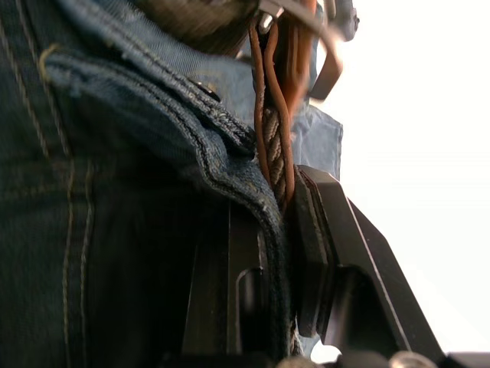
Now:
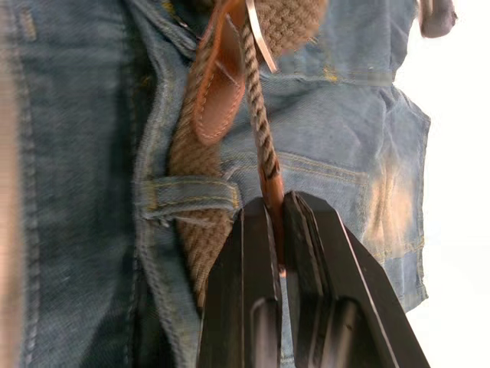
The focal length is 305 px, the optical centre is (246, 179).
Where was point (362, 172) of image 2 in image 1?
hidden
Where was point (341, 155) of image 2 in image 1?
hidden
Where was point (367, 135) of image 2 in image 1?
hidden
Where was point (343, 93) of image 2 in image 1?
hidden
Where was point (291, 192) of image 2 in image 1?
on the gripper
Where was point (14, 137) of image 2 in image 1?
out of view
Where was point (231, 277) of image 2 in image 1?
on the gripper
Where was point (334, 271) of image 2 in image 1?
on the gripper
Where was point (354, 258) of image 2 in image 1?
on the gripper
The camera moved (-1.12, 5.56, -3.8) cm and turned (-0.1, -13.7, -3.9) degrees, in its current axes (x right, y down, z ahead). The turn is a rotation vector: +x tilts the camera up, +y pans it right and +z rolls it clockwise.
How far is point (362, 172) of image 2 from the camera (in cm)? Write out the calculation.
In image 1: hidden, so can't triangulate
Depth by eye ≈ 30.0 cm
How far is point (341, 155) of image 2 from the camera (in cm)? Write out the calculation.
In image 1: hidden, so can't triangulate
Depth by eye ≈ 26.4 cm
